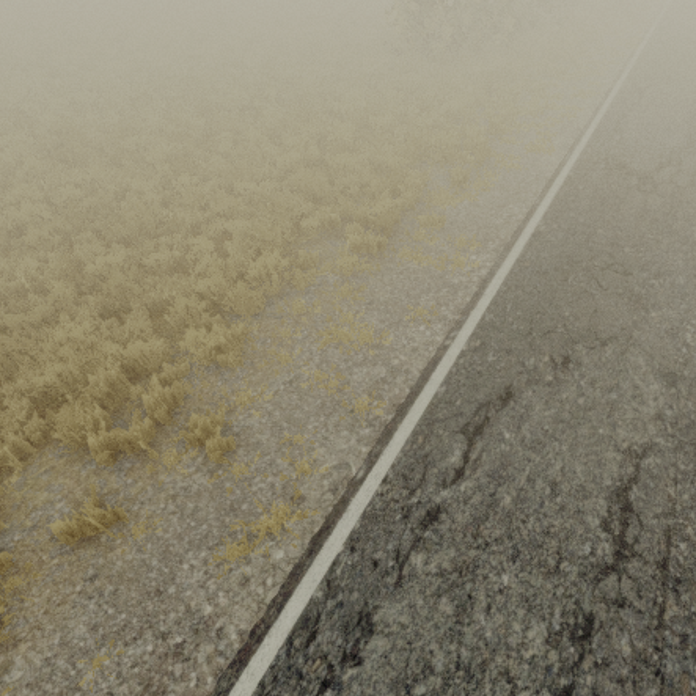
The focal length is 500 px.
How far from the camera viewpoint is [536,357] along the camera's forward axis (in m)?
6.62

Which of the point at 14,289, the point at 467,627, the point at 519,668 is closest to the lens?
the point at 519,668

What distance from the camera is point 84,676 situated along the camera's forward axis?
4501 millimetres

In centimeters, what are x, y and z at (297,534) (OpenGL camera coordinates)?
(-48, -187, -510)

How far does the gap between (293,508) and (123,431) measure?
218cm

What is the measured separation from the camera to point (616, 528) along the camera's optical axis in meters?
4.75

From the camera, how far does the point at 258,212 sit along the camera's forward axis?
1050 centimetres

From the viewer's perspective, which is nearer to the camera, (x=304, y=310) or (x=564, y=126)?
(x=304, y=310)

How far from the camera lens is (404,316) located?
7758 millimetres

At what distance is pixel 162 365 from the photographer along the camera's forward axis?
6.97m

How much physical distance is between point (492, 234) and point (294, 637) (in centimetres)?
754

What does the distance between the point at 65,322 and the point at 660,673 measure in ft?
25.4

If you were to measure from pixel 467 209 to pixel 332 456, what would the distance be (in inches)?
255

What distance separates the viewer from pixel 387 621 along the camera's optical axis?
439 centimetres

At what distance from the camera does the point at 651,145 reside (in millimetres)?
11690

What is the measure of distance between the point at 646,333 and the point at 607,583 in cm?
382

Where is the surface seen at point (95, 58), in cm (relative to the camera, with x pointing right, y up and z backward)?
(-893, 1034, -1880)

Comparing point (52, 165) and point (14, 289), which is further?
point (52, 165)

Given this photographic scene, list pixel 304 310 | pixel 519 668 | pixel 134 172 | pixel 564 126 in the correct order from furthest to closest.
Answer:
pixel 564 126 > pixel 134 172 > pixel 304 310 > pixel 519 668

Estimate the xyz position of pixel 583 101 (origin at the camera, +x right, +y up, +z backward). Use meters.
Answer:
(7.36, 7.67, -14.95)

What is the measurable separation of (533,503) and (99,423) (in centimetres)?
510

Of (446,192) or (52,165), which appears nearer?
(446,192)

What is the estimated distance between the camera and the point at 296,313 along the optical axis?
26.0 feet
